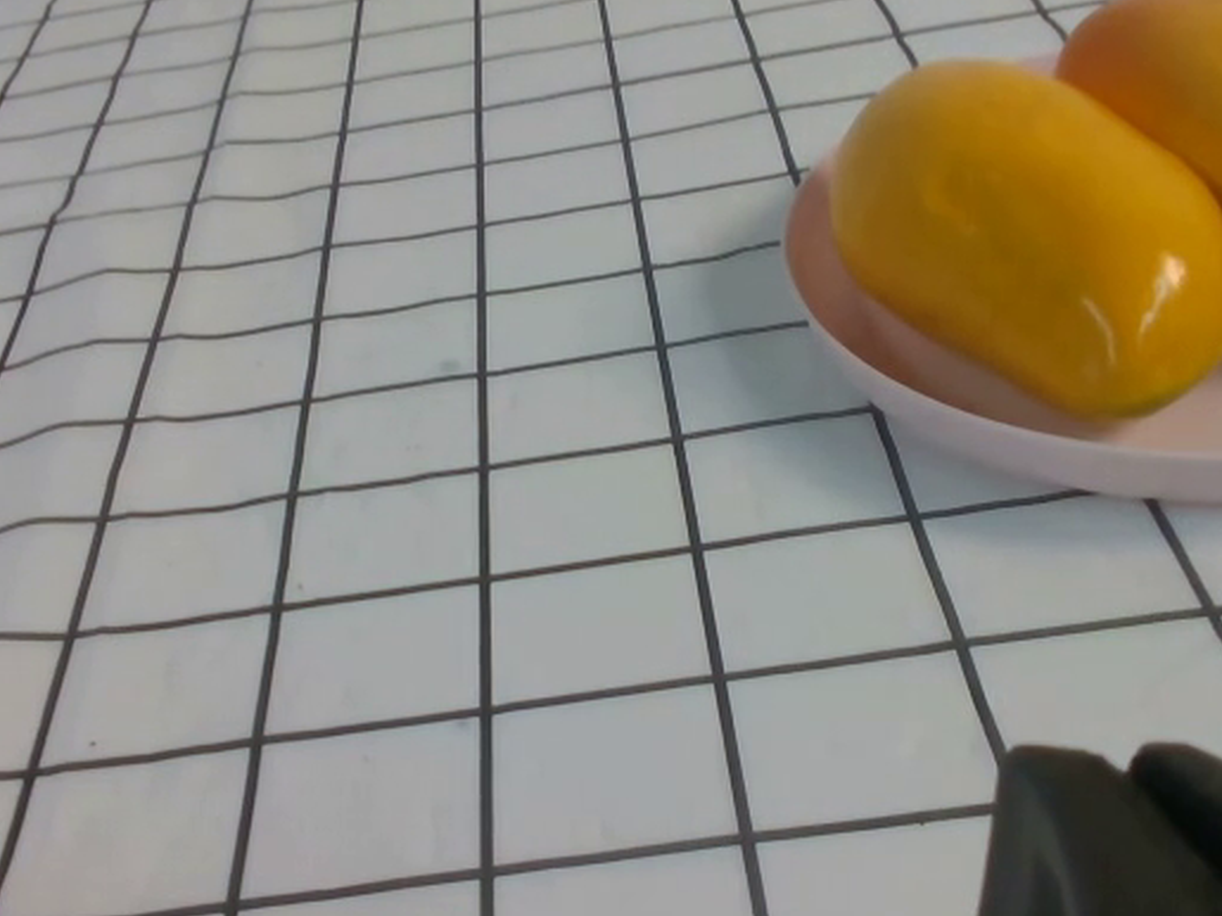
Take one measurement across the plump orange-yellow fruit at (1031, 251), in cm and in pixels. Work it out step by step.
Real span ≈ 6.0 cm
Edge pixels: (969, 354), (1114, 117)
Apparent span = √((1114 − 969)² + (354 − 117)²) = 278 px
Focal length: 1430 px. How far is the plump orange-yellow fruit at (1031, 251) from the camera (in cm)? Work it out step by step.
Distance = focal length × real span / apparent span = 1430 × 6.0 / 278 = 30.9 cm
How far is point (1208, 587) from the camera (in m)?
0.284
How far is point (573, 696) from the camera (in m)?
0.289
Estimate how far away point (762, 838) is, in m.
0.257
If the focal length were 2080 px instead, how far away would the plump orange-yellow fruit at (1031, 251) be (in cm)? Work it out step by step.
Distance = focal length × real span / apparent span = 2080 × 6.0 / 278 = 44.9 cm
